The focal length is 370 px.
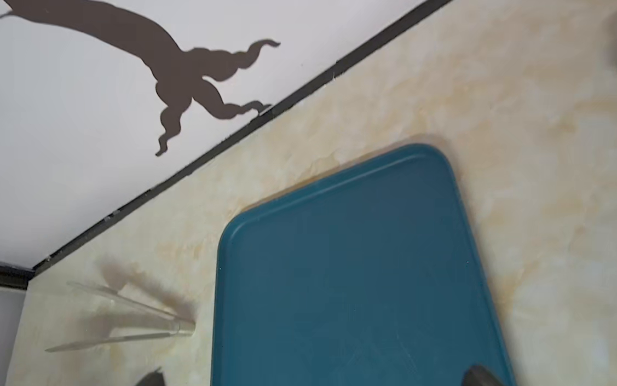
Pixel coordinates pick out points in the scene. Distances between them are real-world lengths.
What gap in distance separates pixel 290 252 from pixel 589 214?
0.842ft

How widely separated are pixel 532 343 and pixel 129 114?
0.49 metres

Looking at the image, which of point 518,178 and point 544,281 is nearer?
point 544,281

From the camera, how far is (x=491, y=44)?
34.0 cm

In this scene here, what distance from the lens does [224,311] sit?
0.41m

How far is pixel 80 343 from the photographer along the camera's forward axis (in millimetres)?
547

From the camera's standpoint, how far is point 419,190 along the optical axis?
0.33m

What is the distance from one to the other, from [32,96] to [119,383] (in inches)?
13.62

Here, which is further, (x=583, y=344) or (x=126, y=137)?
(x=126, y=137)

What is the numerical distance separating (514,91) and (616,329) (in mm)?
182

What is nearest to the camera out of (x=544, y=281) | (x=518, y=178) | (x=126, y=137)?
(x=544, y=281)

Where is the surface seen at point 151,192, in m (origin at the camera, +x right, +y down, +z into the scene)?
(-0.252, -0.002, 0.600)

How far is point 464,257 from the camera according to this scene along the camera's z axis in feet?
0.94

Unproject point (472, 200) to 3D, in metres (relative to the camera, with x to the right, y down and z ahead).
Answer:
(0.135, 0.005, 0.300)

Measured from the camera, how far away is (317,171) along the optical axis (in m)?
0.41

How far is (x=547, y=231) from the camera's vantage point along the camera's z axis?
0.26 meters

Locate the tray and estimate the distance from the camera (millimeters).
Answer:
(350, 265), 340 millimeters

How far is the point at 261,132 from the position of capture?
48.7 cm
